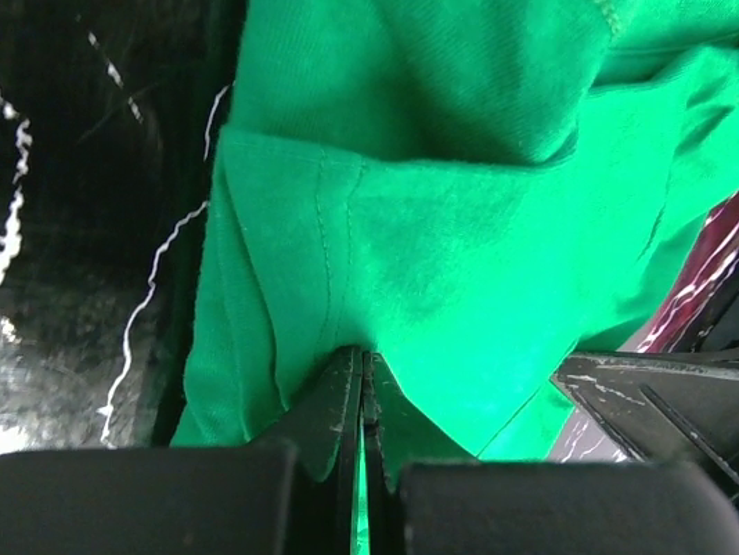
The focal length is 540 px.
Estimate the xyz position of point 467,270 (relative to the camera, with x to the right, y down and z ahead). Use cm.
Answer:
(2.5, -0.2, 14.0)

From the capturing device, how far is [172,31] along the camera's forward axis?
0.279 feet

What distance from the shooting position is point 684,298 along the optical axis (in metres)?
0.297

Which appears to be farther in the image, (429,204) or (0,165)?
(429,204)

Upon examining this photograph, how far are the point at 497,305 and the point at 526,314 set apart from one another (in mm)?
20

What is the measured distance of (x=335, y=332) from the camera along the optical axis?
0.416 ft

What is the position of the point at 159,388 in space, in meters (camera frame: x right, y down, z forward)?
(-0.049, 0.026, 0.124)

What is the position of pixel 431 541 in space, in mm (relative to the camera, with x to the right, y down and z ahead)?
(4, 16, 31)

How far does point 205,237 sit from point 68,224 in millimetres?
25

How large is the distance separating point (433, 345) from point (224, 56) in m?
0.095

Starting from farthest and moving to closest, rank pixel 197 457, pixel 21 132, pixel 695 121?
1. pixel 695 121
2. pixel 21 132
3. pixel 197 457

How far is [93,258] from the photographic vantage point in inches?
3.86

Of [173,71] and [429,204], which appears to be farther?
[429,204]

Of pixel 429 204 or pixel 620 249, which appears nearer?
pixel 429 204

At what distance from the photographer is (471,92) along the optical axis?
4.37 inches

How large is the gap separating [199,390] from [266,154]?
59 mm

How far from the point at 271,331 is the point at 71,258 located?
42 millimetres

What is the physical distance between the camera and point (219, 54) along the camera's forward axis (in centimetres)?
9.1

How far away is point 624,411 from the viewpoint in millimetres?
216

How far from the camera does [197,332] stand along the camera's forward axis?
118 millimetres

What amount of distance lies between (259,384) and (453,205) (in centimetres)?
6.1

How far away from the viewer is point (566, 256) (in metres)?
0.172

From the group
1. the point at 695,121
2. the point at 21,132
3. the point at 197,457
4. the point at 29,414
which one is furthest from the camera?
the point at 695,121
